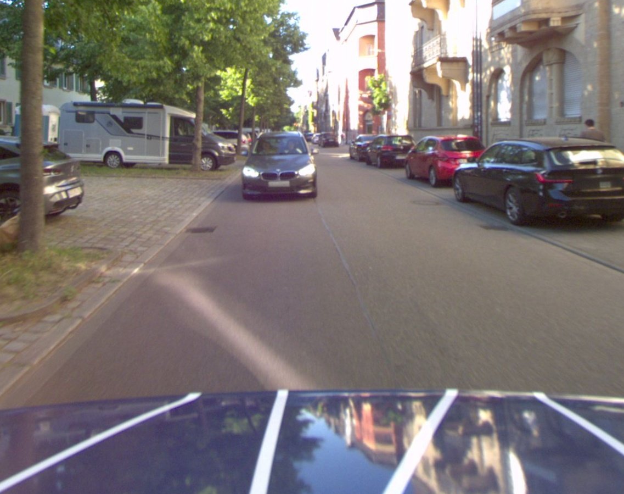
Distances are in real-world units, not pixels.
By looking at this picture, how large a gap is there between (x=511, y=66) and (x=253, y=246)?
1338cm

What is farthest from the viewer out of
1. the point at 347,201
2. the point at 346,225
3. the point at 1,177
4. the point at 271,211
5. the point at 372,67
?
the point at 372,67

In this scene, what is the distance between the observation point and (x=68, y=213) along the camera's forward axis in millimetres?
7955

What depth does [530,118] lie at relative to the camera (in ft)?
51.1

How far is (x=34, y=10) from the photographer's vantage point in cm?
468

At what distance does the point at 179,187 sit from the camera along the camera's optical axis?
14.8 m

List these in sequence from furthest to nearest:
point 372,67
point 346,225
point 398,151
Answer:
1. point 372,67
2. point 398,151
3. point 346,225

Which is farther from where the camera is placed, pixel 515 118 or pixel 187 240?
pixel 515 118

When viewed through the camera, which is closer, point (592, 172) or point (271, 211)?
point (592, 172)

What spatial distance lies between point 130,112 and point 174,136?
1934mm

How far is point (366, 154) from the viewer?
1017 inches

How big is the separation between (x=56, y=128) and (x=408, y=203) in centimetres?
1272

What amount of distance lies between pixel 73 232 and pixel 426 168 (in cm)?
1014

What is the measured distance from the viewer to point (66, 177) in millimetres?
7803

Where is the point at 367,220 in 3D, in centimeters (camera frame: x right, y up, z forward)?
(100, 54, 958)

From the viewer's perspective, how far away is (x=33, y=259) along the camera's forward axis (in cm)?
530

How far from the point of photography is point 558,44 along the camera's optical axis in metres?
13.2

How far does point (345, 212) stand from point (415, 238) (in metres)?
2.61

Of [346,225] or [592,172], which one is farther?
[346,225]

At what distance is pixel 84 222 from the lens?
8.98m

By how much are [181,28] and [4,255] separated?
11296 mm

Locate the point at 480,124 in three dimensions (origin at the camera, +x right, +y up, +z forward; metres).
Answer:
(6.58, 4.84, 19.57)

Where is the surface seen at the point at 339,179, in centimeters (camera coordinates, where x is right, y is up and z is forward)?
(88, 227, 1676)
